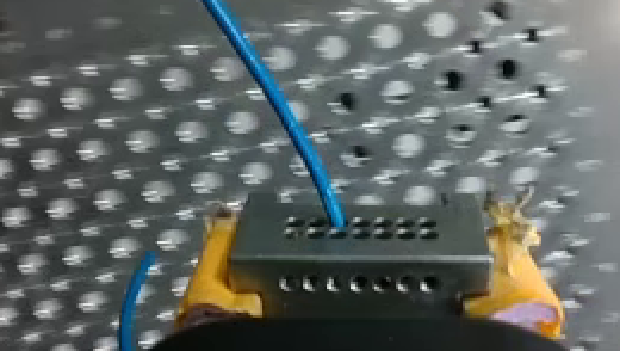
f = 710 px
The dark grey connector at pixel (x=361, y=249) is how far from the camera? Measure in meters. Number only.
0.119
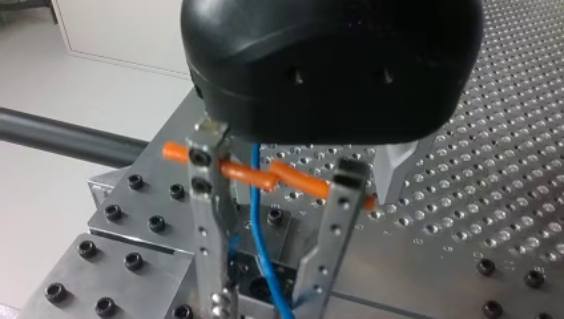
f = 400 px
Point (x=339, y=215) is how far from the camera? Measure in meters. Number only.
0.070
